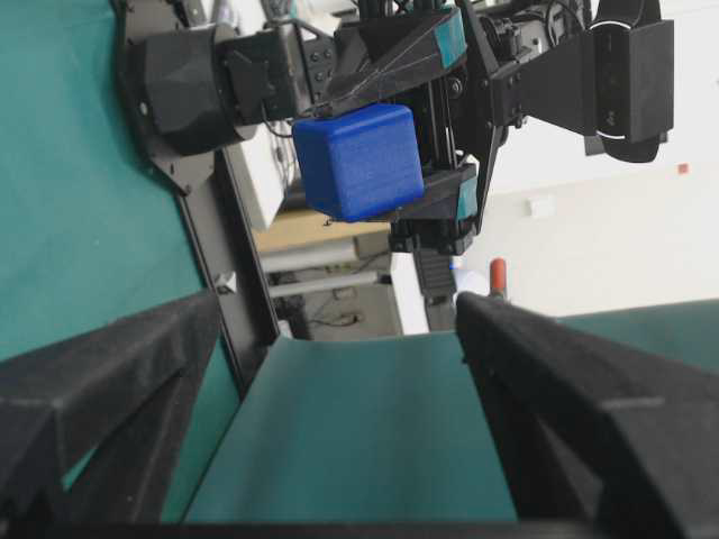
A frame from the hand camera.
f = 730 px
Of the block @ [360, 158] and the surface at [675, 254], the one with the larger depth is the surface at [675, 254].
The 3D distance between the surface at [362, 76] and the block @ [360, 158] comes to 4.1cm.
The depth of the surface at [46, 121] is 56.0cm.
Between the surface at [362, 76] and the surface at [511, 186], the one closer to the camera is the surface at [362, 76].
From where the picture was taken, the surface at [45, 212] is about 55.0cm away.
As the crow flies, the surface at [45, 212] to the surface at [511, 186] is 203.4cm.
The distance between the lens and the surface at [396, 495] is 65.9cm.
